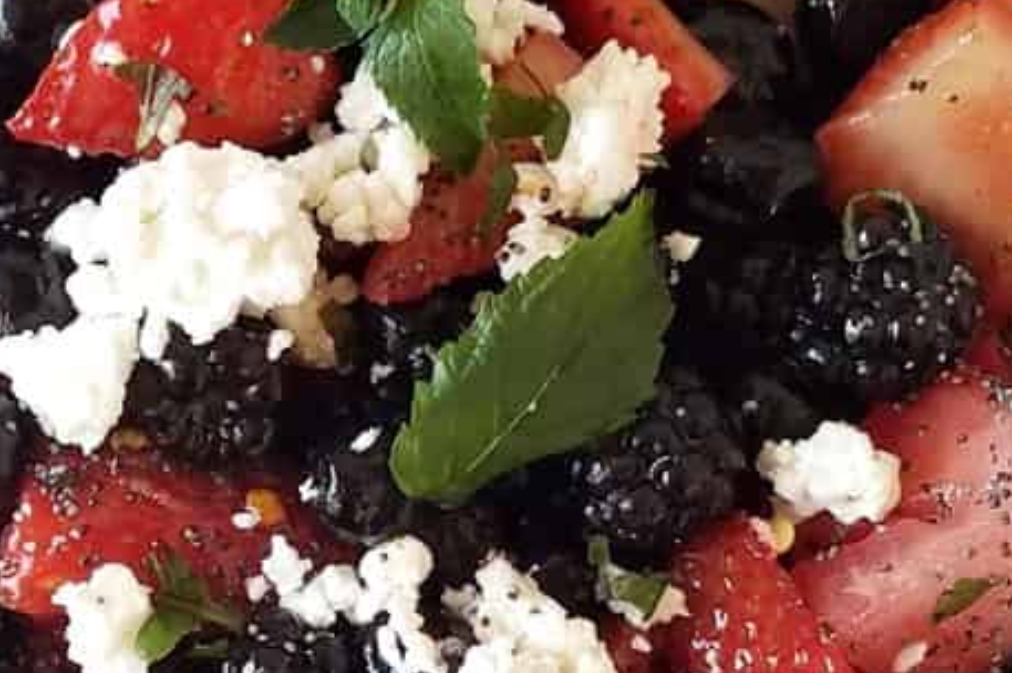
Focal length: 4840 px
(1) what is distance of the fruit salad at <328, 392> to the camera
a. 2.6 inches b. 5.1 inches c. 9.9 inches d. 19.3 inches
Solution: d
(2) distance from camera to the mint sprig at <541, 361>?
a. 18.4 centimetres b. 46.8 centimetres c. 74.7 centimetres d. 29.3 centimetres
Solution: b
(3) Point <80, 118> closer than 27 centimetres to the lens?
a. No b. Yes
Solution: a
